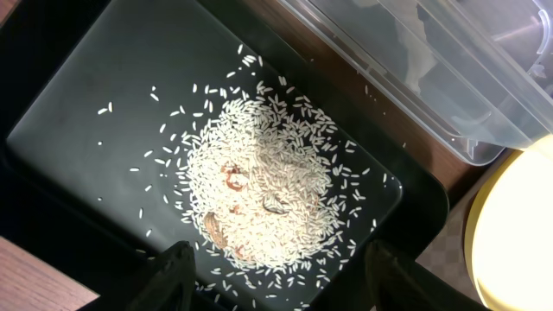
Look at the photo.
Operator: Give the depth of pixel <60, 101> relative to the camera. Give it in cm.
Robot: Roughly 18.4cm from the viewpoint.
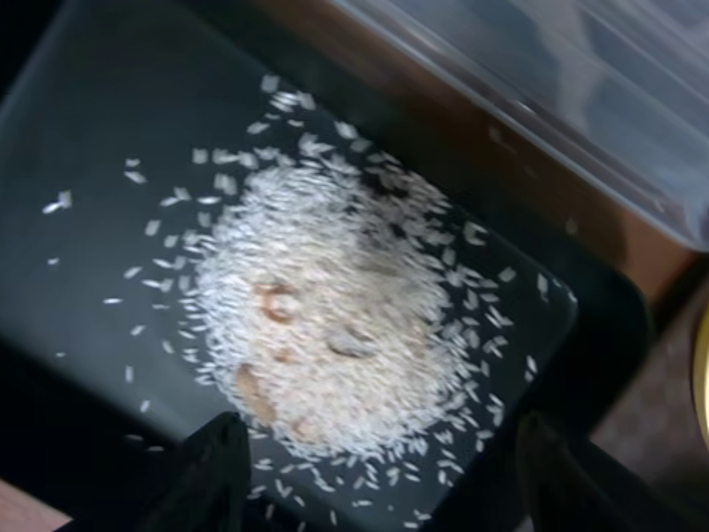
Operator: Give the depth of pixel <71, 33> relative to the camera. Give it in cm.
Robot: Roughly 19.3cm from the viewpoint.
